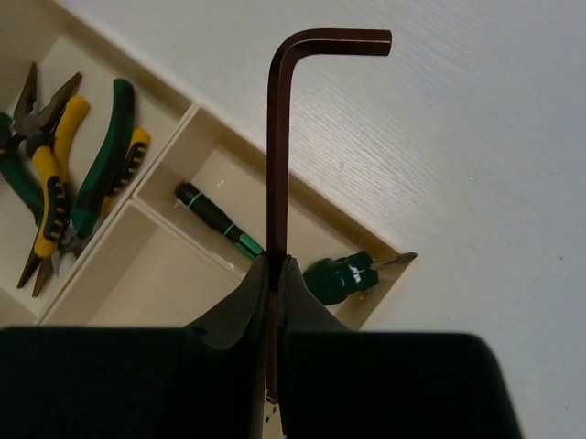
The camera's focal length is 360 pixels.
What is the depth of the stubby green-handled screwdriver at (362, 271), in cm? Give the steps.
True span ≈ 2.4 cm
Opposite edges: (354, 254), (370, 287)
Span in pixels = √((370 - 354)² + (287 - 254)²) = 37 px
Distance from the camera = focal length × true span / span in pixels = 360 × 2.4 / 37 = 23.4 cm
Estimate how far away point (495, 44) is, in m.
0.283
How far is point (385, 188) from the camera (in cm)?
28.9
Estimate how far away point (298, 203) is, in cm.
28.8
